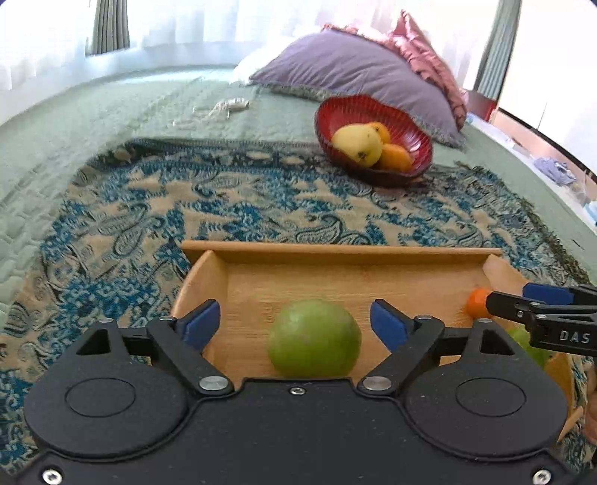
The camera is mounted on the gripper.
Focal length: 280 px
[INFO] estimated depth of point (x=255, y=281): 23.6 cm
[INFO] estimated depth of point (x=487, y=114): 138.8 cm
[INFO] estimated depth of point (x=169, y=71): 107.8 cm
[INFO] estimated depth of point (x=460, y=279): 27.3 cm
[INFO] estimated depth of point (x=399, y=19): 79.5 cm
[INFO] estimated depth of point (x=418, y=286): 25.7 cm
